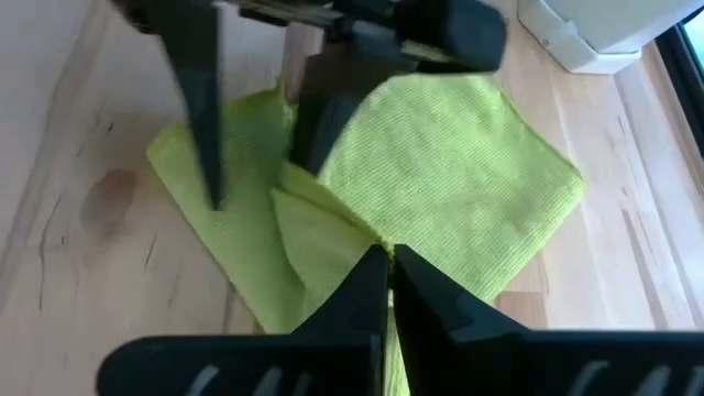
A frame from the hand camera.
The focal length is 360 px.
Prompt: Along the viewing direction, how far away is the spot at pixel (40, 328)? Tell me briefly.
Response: About 5.3 inches.

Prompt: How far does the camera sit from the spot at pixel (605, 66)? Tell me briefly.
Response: Somewhere near 12.6 inches.

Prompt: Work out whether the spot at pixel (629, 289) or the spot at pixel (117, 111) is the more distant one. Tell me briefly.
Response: That would be the spot at pixel (629, 289).

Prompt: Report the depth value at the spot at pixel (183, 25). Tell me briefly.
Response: About 4.2 inches.

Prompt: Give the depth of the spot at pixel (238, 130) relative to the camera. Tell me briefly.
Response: About 7.1 inches from the camera.

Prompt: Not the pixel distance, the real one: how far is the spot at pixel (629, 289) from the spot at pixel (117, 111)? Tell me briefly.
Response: They're about 13.7 inches apart.

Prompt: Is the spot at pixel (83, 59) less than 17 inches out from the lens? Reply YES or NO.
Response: YES

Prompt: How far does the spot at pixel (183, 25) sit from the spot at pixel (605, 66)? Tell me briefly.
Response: I'd say 14.1 inches.

